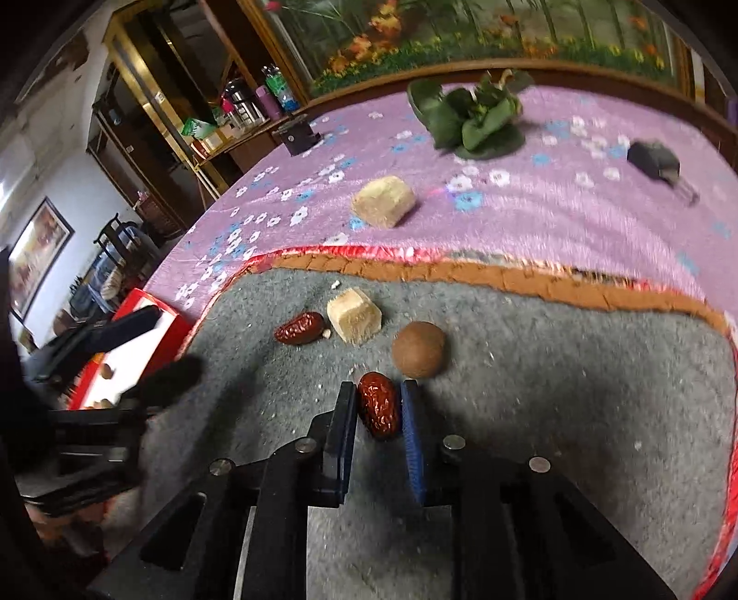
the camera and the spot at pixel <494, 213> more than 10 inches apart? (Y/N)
N
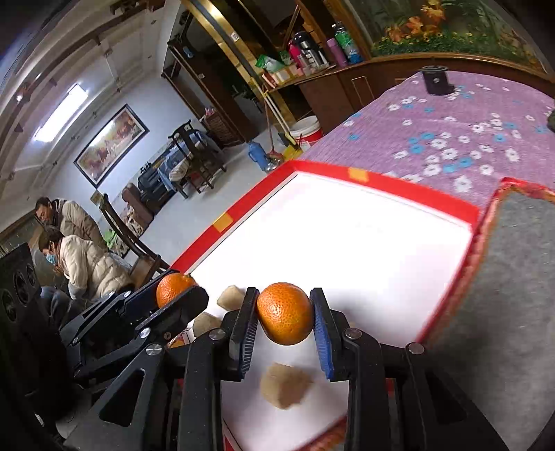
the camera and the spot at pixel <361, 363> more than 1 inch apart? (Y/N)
Y
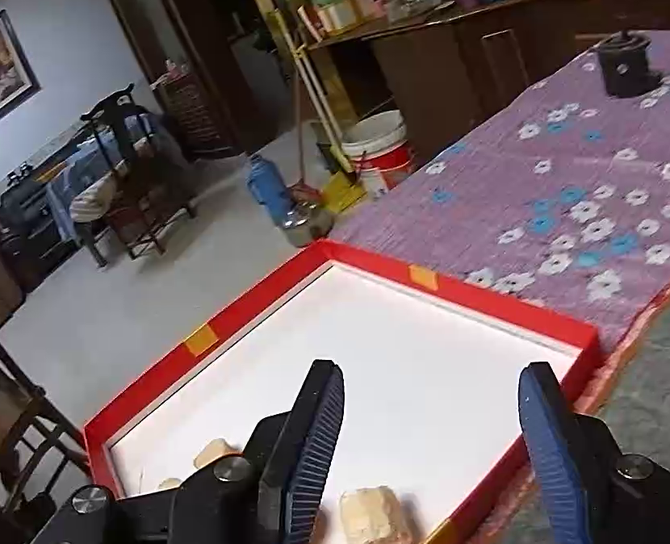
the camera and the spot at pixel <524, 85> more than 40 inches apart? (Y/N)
Y
